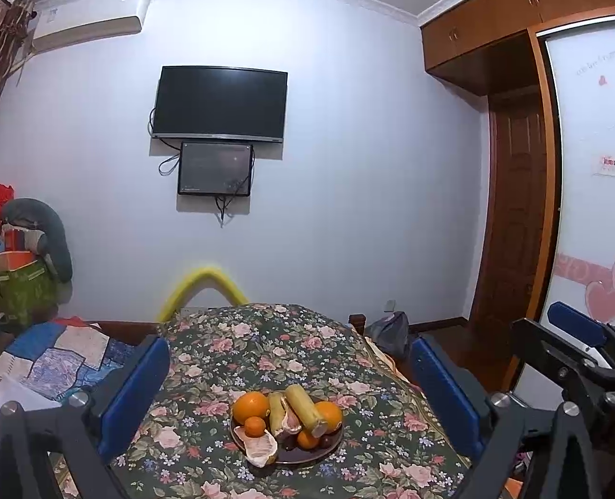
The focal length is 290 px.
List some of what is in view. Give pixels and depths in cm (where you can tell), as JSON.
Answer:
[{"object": "dark plate", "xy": [328, 450], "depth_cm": 37.4}, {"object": "long yellow-green banana", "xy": [303, 411], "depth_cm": 40.7}, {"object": "black television", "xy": [219, 104], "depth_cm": 140.0}, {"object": "wooden wardrobe", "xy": [522, 12]}]

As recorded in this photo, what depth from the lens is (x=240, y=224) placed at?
1.622 m

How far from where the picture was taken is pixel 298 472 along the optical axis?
342 mm

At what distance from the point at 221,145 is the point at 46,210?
1.089 meters

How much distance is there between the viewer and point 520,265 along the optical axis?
1755mm

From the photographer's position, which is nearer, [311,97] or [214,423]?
[214,423]

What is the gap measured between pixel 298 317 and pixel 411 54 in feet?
6.802

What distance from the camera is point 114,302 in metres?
1.455

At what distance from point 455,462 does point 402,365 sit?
1424 millimetres

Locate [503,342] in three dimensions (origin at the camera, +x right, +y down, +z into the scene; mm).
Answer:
(1561, 715, 1833)

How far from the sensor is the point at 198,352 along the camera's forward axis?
0.698 meters

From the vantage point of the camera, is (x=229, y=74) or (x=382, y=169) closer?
(x=229, y=74)

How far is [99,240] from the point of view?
137.3cm

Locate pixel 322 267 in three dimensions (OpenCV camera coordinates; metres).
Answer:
(0.094, 0.115, 1.824)

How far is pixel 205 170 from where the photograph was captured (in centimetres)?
143.9

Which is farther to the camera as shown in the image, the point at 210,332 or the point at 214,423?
the point at 210,332

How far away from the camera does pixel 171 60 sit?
4.320ft

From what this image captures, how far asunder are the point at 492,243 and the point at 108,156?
278.0cm
